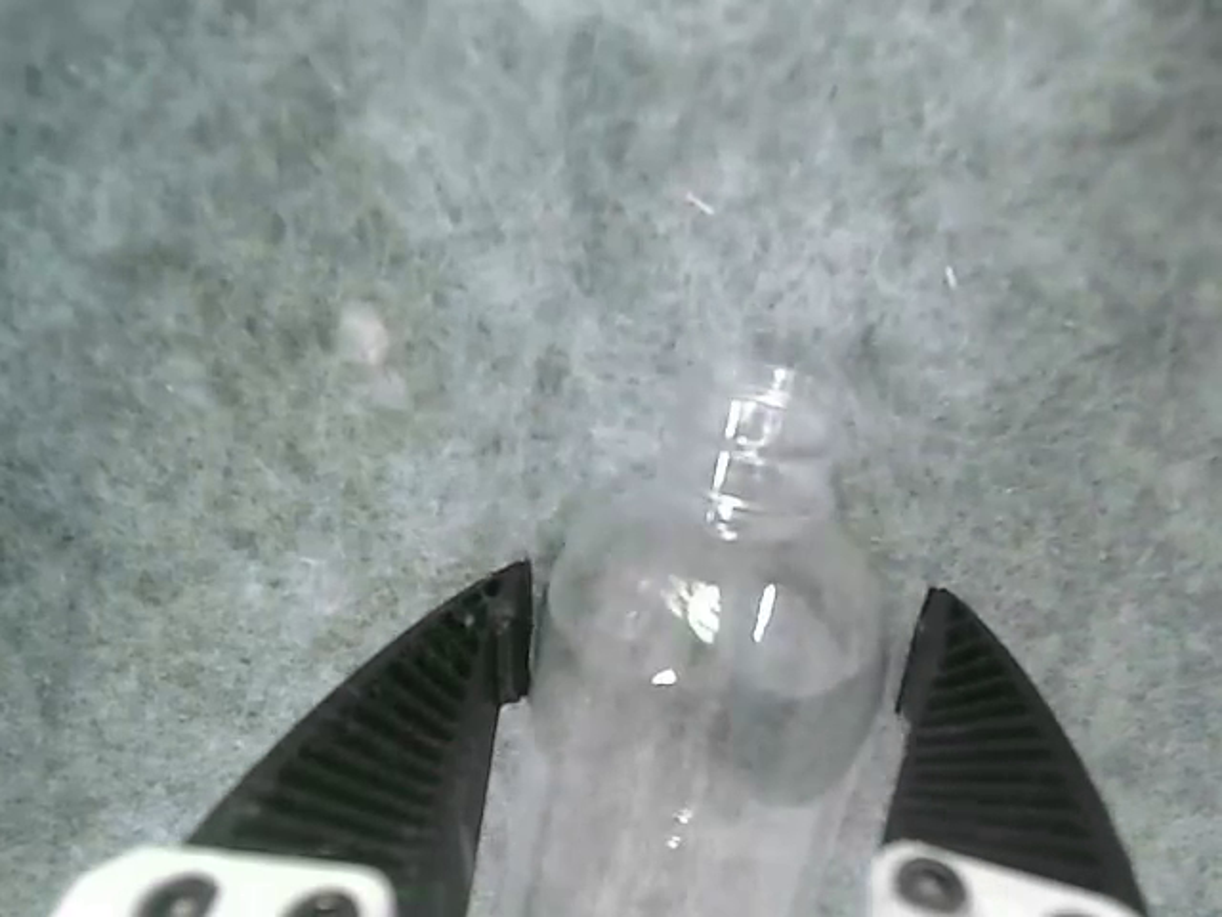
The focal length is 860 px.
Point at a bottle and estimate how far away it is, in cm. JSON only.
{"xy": [711, 658], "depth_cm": 12.9}
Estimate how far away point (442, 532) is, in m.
0.126
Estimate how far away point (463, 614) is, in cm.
11.7
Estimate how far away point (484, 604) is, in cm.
12.2
